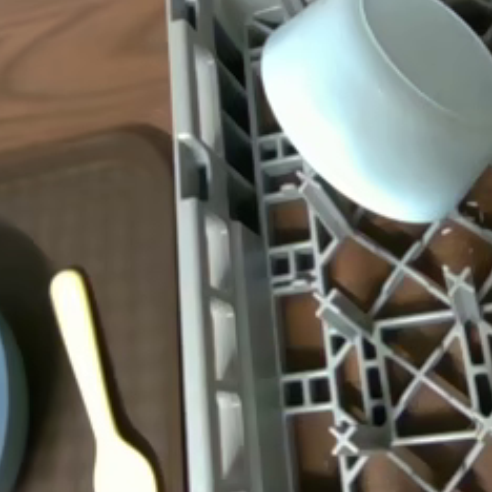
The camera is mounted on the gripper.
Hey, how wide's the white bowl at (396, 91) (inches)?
4.0 in

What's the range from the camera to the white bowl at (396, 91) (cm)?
28.1 cm

